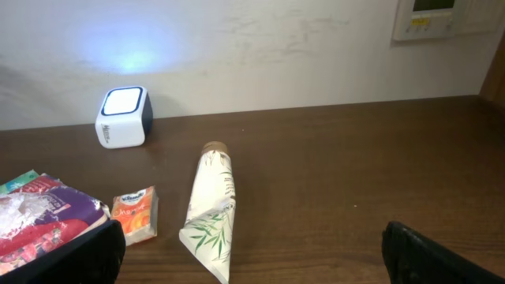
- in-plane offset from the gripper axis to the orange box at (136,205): 5.8 inches to the left, then 5.5 inches down.
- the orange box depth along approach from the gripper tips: 7.5 inches.
